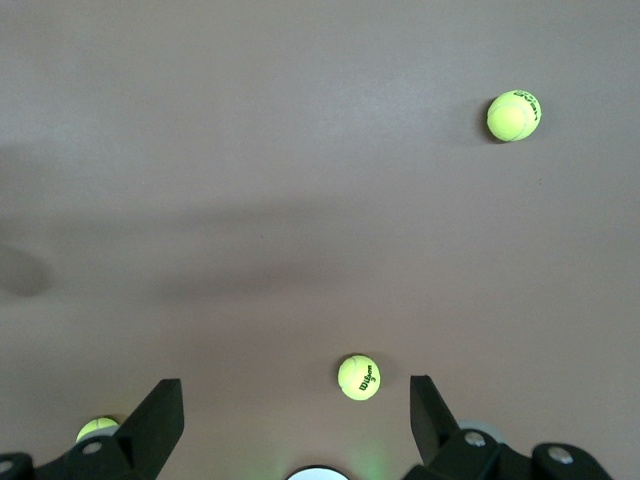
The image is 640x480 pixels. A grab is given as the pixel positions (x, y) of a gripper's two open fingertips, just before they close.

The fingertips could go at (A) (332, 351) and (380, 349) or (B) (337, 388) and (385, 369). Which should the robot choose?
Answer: B

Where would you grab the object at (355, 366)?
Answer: [[332, 378], [385, 371]]

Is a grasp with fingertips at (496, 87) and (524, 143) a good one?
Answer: Yes

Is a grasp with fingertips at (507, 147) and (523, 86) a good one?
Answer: Yes

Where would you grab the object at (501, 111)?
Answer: [[508, 84], [511, 147]]

